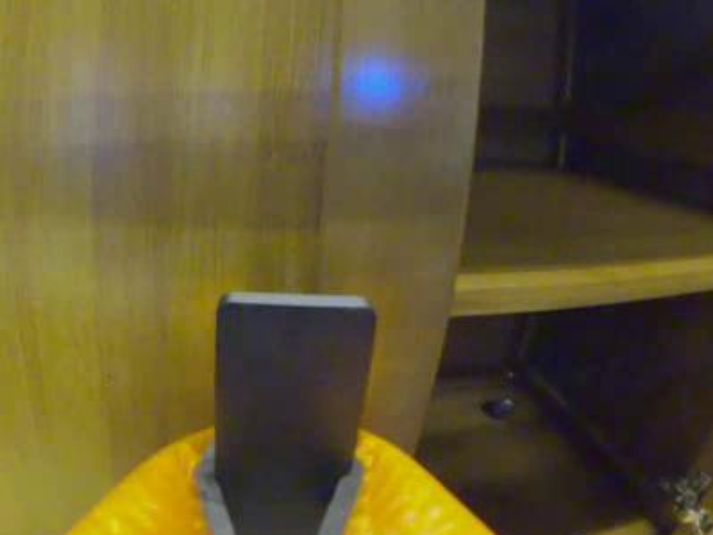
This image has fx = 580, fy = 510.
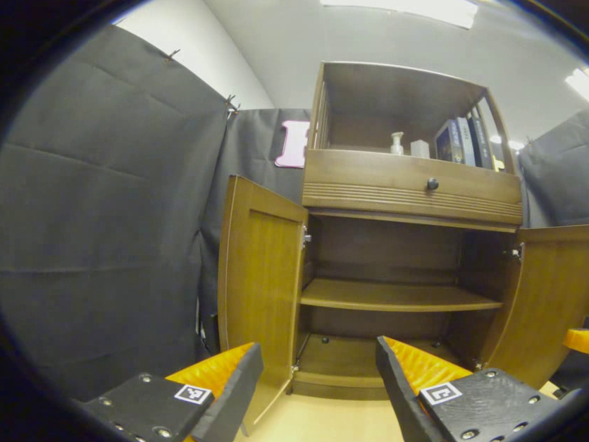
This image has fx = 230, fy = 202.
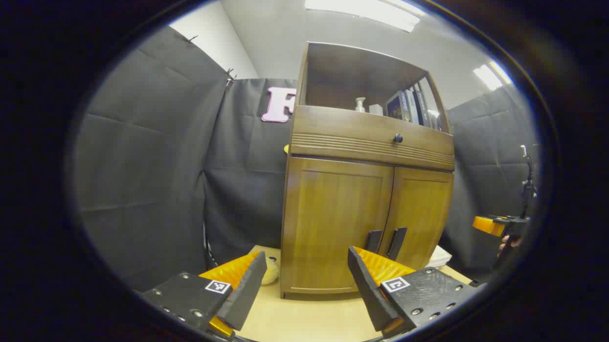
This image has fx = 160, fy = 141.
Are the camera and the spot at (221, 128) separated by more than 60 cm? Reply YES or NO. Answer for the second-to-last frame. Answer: YES
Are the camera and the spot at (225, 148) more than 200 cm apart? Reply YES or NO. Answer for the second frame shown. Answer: NO
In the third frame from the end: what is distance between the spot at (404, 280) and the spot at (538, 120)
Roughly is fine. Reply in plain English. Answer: approx 46 cm
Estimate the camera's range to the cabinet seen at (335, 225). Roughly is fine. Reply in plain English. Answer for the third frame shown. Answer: Maybe 46 cm.
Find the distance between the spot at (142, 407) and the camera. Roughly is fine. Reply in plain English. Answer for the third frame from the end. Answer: About 18 cm from the camera.
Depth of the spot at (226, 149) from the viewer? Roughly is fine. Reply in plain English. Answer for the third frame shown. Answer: I'd say 103 cm.
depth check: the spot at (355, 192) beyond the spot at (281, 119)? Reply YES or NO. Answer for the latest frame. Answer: NO
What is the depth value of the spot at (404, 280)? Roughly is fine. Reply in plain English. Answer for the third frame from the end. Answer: The spot at (404, 280) sits about 16 cm away.
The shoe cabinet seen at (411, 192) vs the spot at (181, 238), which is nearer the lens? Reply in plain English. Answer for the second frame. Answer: The shoe cabinet seen at (411, 192) is nearer.
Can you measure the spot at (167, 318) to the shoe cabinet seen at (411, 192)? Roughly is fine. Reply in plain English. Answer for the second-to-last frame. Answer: Estimated: 117 cm.
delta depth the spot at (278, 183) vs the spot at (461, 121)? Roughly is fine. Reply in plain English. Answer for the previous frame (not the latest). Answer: 57 cm behind.
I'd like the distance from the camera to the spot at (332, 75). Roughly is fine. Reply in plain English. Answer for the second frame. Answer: I'd estimate 51 cm.
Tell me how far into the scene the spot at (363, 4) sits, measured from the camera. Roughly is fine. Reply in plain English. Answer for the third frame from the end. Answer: It's about 13 cm away.
